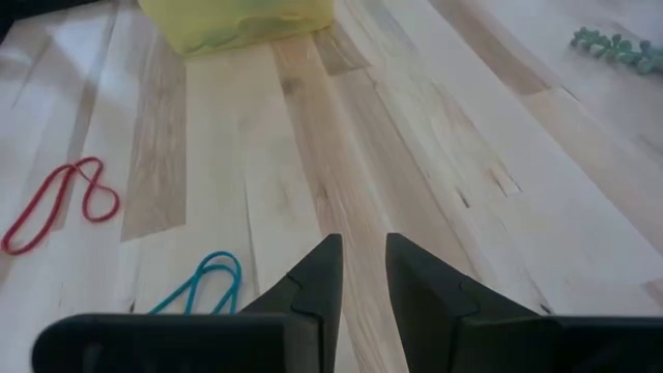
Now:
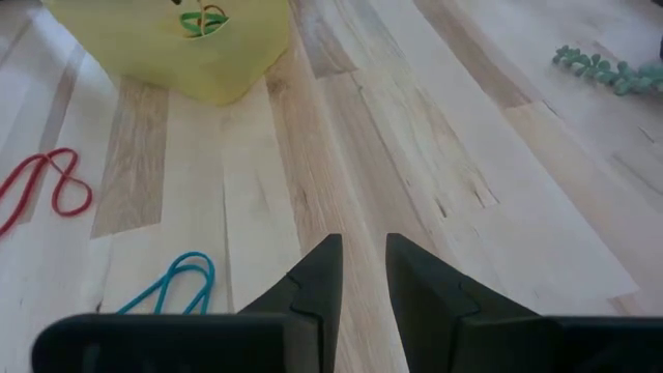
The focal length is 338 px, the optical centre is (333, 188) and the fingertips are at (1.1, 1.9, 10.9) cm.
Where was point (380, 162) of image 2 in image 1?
[399, 155]
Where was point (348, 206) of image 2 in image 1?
[369, 201]
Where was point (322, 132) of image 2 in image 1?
[339, 128]
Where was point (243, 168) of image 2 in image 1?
[263, 167]
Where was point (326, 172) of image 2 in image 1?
[345, 168]
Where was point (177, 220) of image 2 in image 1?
[202, 220]
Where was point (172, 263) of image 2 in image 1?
[200, 263]
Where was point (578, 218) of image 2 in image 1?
[605, 202]
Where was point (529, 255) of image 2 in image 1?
[557, 242]
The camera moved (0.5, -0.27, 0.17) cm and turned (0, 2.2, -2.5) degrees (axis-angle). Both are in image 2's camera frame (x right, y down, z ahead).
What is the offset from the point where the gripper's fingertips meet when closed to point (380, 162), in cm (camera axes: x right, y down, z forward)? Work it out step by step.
Match in image 1: (399, 155)
Lens distortion: small
With the camera's turn undone = (399, 155) rotated by (0, -2.2, 2.5) degrees = (387, 158)
Shift in x = 387 - 380 = 7 px, too small to triangulate
Depth by eye ≈ 24.4 cm
Right of the camera = (x - centre x) · depth / focal length = (380 - 333) · 24.4 / 338 = 3.4 cm
Down from the camera = (y - centre y) · depth / focal length = (162 - 188) · 24.4 / 338 = -1.9 cm
Offset = (right, down, depth) - fingertips = (3.4, -1.9, 24.4) - (1.1, 1.9, 10.9) = (2.3, -3.8, 13.5) cm
Between the fingers? no
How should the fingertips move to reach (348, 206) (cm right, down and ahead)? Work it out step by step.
Match in image 1: (369, 201)
Lens distortion: small
With the camera's turn undone = (369, 201) rotated by (0, -2.2, 2.5) degrees = (355, 202)
Shift in x = 355 - 348 = 7 px, too small to triangulate
Depth by eye ≈ 22.3 cm
Right of the camera = (x - centre x) · depth / focal length = (348 - 333) · 22.3 / 338 = 1.0 cm
Down from the camera = (y - centre y) · depth / focal length = (206 - 188) · 22.3 / 338 = 1.2 cm
Offset = (right, down, depth) - fingertips = (1.0, 1.2, 22.3) - (1.1, 1.9, 10.9) = (-0.1, -0.7, 11.4) cm
Between the fingers? no
